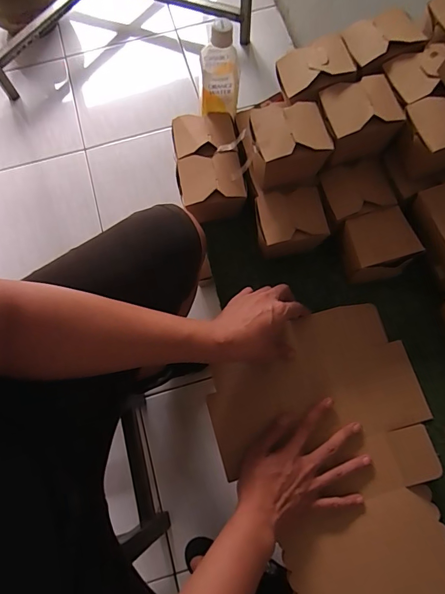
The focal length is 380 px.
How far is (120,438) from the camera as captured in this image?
938 mm

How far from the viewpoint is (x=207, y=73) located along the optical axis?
0.582 meters

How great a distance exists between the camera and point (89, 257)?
0.511 meters

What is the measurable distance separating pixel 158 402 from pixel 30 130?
103.3cm

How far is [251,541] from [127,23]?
180.7cm

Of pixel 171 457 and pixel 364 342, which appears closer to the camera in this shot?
pixel 364 342

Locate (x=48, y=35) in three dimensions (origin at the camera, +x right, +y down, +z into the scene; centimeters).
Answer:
(-61.9, -92.7, 136.1)

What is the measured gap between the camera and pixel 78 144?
4.132ft

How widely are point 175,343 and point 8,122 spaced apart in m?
1.297

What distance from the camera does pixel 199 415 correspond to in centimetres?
99.0

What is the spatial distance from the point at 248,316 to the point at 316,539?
0.316m

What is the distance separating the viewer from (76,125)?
129.5 cm

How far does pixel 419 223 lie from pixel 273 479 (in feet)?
1.380

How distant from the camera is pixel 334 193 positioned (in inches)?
22.64

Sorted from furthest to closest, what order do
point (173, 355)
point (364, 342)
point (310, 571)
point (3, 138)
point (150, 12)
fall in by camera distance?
point (150, 12) → point (3, 138) → point (364, 342) → point (310, 571) → point (173, 355)

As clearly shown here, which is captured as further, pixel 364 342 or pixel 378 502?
pixel 364 342

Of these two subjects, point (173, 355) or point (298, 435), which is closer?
point (173, 355)

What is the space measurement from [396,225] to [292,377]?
274 mm

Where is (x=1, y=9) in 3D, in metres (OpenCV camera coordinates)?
(-0.743, -0.968, 1.291)

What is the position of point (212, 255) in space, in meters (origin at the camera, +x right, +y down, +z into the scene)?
(-0.017, -0.069, 0.639)

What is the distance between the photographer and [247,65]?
1.418 metres

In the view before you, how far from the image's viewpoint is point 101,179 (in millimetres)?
1295

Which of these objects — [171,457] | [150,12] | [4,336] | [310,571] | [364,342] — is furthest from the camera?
[150,12]
